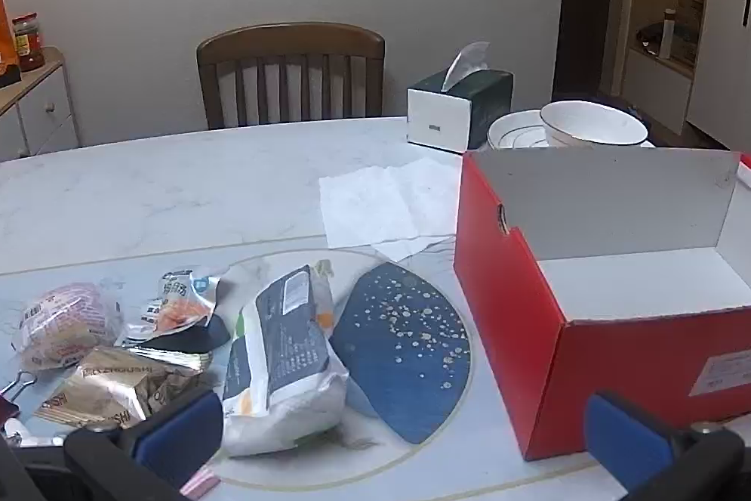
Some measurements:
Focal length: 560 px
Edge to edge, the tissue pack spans 9.0 cm.
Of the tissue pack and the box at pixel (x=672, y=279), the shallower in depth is the box.
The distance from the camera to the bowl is 57.8 cm.
